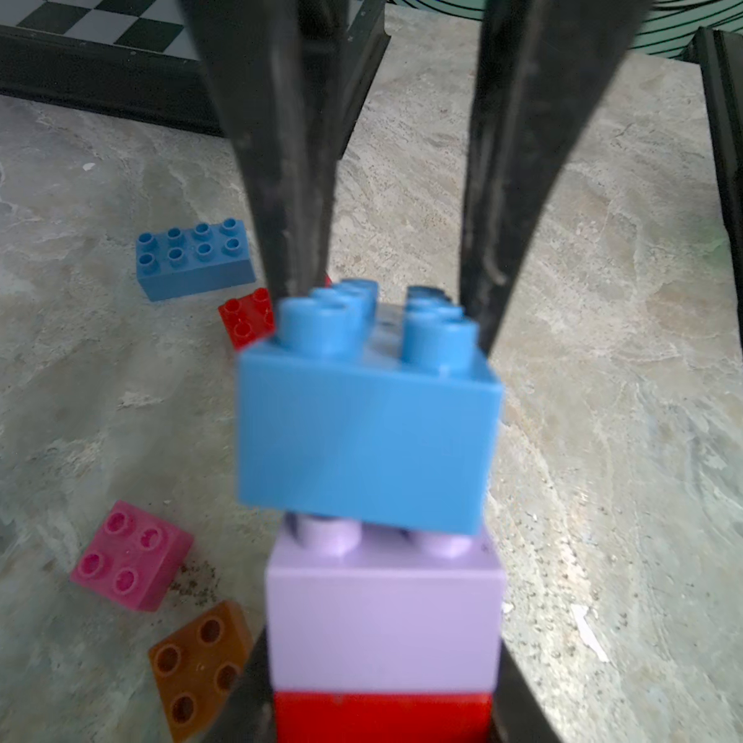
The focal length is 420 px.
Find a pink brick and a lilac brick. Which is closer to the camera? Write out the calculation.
Pink brick: at (132, 558), depth ~ 16.9 cm
Lilac brick: at (384, 610), depth ~ 6.2 cm
Compare the depths: 6.2 < 16.9
Closer: lilac brick
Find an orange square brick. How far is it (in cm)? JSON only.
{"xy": [198, 661], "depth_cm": 15.4}
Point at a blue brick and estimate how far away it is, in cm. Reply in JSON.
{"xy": [186, 261], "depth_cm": 23.8}
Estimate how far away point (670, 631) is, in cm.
17.8
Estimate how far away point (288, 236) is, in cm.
7.2
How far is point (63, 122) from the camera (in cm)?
32.5
